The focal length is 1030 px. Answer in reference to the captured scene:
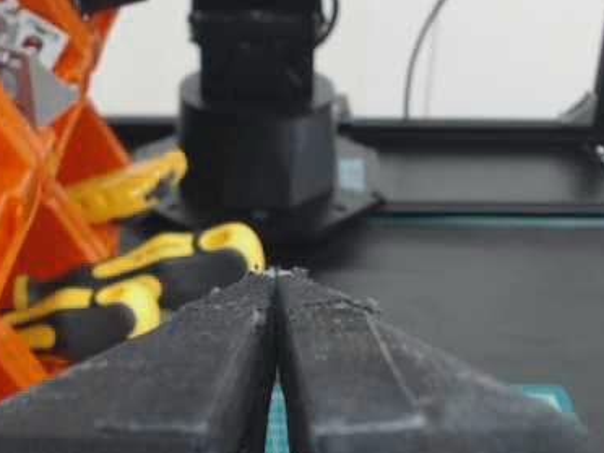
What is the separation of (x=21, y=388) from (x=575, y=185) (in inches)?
27.87

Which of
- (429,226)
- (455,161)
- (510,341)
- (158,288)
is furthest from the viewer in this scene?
(455,161)

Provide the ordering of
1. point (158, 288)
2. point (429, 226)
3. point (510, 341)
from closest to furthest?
1. point (158, 288)
2. point (510, 341)
3. point (429, 226)

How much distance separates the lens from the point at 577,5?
2297 millimetres

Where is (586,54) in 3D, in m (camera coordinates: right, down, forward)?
(0.648, -0.392, 2.362)

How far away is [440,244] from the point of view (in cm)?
80.2

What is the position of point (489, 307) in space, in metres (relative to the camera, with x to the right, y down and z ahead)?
(0.131, 0.057, 0.723)

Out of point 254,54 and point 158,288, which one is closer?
point 158,288

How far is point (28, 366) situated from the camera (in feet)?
1.149

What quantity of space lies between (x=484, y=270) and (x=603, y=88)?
394 mm

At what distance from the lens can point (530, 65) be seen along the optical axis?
234.3 cm

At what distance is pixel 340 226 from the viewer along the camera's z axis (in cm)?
80.6

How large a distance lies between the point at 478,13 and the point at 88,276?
197.1cm

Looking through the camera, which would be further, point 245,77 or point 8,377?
point 245,77

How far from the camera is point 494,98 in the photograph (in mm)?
2369

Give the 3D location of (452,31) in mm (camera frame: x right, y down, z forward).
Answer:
(327, -424, 2262)

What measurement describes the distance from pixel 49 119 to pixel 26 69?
20 millimetres

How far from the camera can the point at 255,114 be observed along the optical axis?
0.773m

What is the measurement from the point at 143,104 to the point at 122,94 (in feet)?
0.169

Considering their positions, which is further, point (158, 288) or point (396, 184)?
point (396, 184)

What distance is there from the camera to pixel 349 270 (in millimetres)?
762

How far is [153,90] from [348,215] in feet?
5.212

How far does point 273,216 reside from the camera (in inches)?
31.61
